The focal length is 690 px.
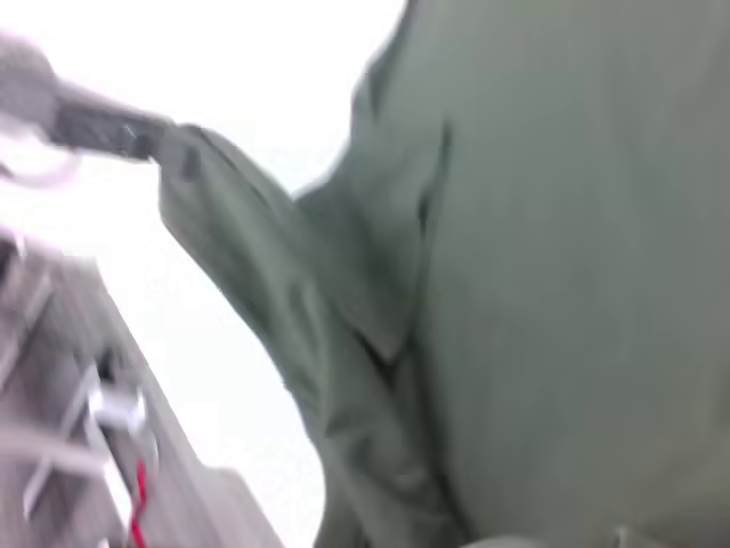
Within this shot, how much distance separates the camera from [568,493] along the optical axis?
299 mm

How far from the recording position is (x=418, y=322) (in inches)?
15.48

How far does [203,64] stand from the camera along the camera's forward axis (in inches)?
29.95

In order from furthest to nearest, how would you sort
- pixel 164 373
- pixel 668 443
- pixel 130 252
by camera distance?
1. pixel 130 252
2. pixel 164 373
3. pixel 668 443

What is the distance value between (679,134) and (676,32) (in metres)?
0.057

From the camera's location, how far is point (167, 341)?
0.627 metres

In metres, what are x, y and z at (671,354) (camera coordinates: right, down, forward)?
(0.123, 0.032, 0.286)

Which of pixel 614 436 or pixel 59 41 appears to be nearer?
pixel 614 436

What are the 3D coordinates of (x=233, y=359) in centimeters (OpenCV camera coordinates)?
(-10.9, 6.6, 54.2)

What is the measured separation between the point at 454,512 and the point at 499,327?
9.3cm

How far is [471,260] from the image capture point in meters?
0.381

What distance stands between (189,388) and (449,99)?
0.316 metres

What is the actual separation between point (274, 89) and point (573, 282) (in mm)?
390

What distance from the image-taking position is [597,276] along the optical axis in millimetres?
321

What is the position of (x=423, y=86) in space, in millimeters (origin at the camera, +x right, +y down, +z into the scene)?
(34, -125, 459)

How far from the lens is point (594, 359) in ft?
1.015

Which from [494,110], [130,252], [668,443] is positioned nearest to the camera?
[668,443]

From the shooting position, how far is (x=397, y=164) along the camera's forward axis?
451 millimetres

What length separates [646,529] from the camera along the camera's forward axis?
273 millimetres

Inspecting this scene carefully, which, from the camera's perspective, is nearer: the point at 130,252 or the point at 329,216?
the point at 329,216

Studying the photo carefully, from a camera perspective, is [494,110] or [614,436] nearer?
[614,436]

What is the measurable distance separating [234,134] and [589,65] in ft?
1.239

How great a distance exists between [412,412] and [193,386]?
0.852ft
